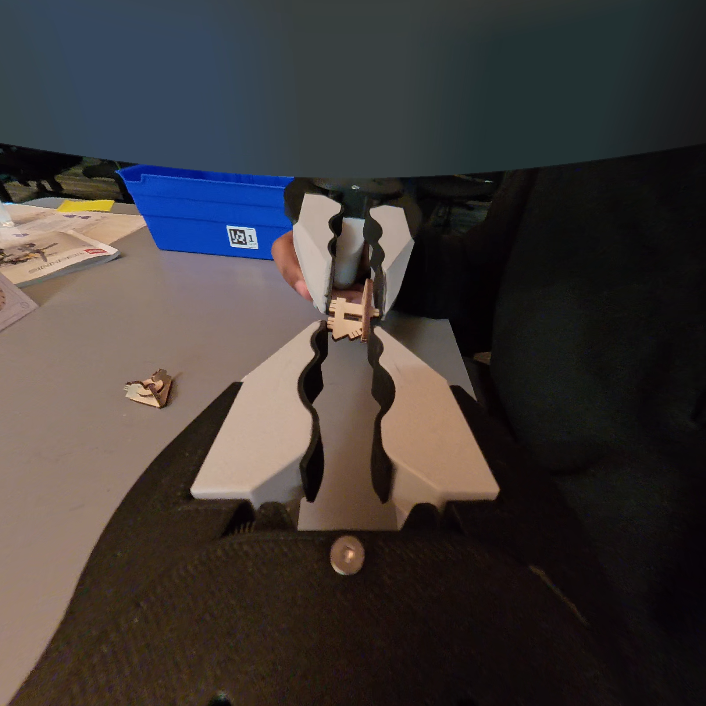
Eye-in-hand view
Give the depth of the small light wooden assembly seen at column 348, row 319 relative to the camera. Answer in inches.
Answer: 5.7in
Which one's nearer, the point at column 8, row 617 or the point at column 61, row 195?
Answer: the point at column 8, row 617
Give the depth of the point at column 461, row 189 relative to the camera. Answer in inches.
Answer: 78.3in
